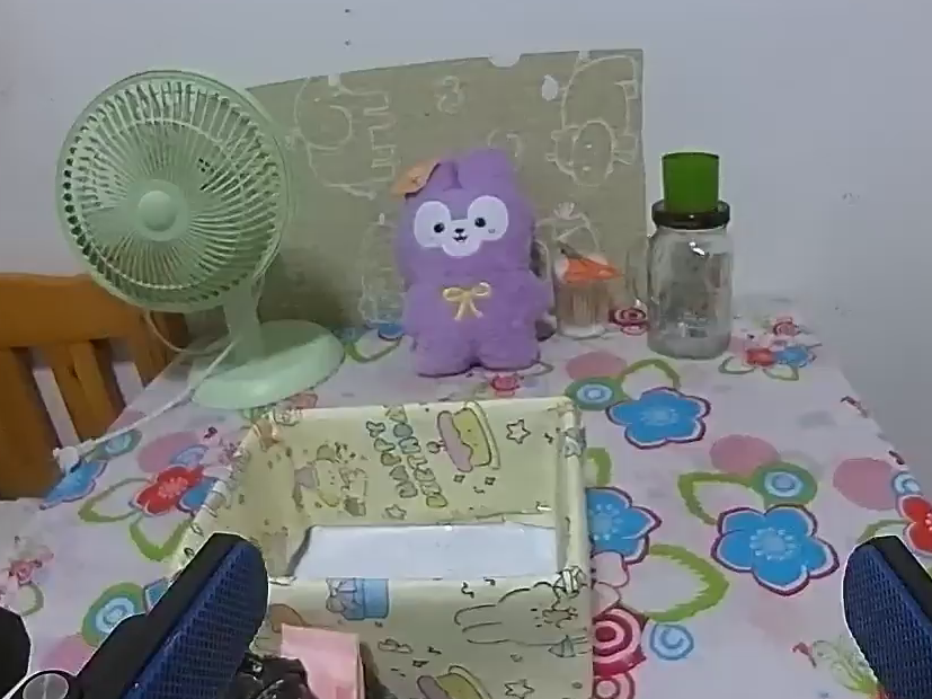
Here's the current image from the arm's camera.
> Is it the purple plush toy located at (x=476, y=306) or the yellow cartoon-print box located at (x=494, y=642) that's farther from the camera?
the purple plush toy
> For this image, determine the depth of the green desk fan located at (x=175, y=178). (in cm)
48.3 cm
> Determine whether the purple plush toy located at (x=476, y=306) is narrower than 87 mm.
no
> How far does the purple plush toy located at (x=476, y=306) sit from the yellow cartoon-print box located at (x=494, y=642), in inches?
15.1 in
